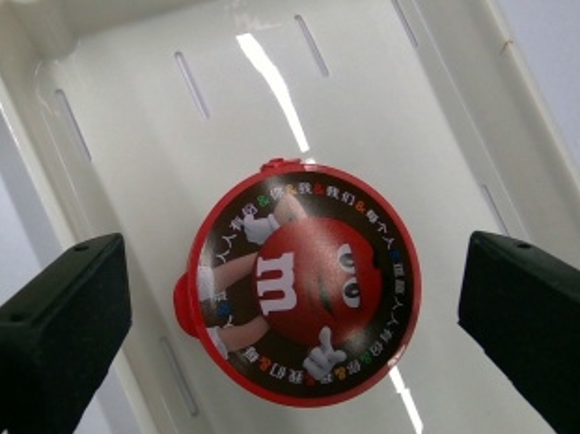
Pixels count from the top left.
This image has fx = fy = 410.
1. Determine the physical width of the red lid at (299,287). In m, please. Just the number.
0.063
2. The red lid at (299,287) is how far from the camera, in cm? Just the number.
10.3
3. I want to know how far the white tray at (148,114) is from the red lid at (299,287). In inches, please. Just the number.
4.6
